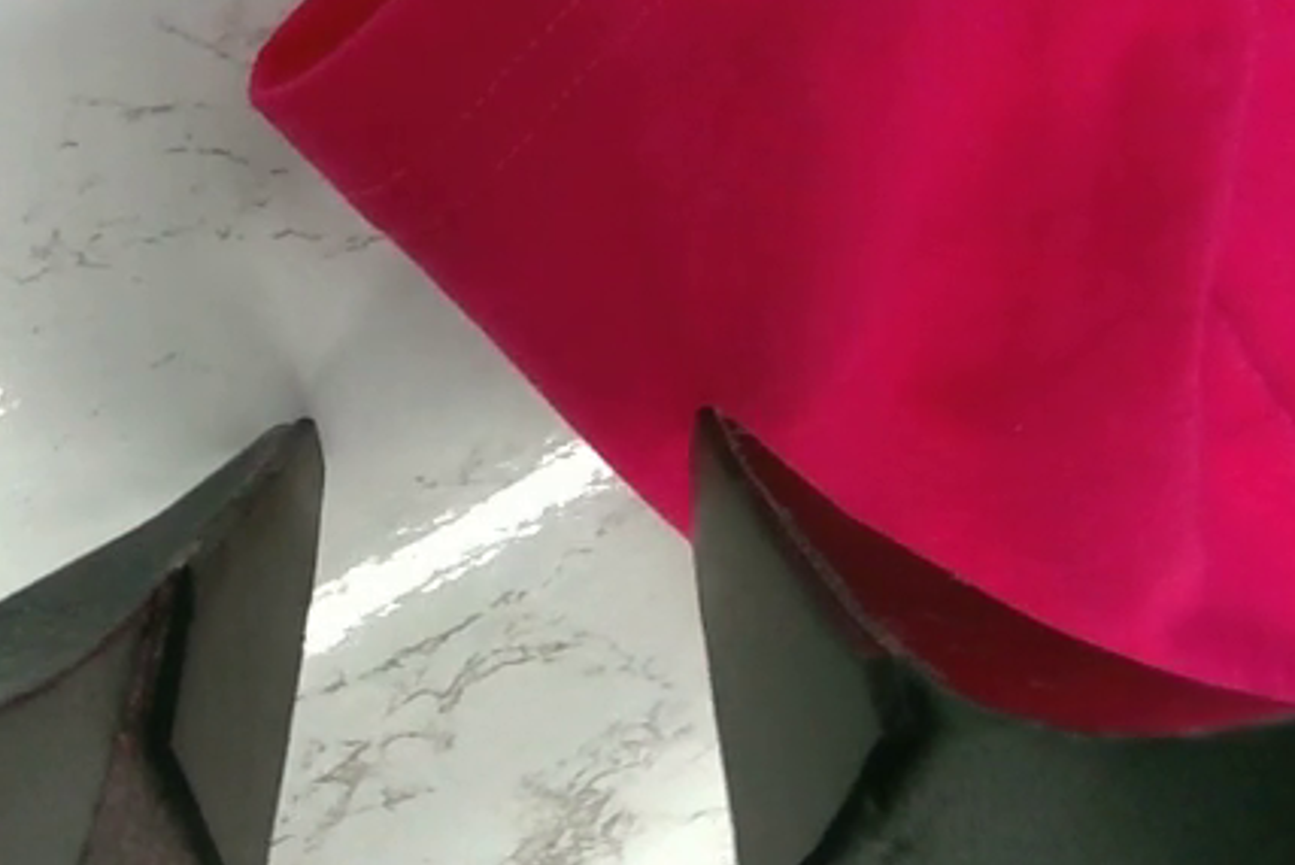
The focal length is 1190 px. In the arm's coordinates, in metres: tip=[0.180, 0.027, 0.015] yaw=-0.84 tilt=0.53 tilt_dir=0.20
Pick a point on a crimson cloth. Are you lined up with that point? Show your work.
Crimson cloth: pixel (923, 71)
Where the gripper would land: (477, 416)
Error right in the picture ≈ 0.056 m
Error up in the picture ≈ 0.044 m
Picture right, in the arm's axes = (cos(yaw), sin(yaw)) = (cos(-0.84), sin(-0.84)) = (0.667, -0.745)
Picture up, in the arm's axes = (-sin(yaw), cos(yaw)) = (0.745, 0.667)
Move = error right × picture right + error up × picture up = 0.056 × (0.667, -0.745) + 0.044 × (0.745, 0.667) = (0.070, -0.012) m
Goal = tip + move = (0.180, 0.027) + (0.070, -0.012) = (0.250, 0.015) m
Length of the move = √(0.070² + (-0.012)²) = 0.071 m
Lined up (within 0.02 m)? 0.071 ≥ 0.02, so no
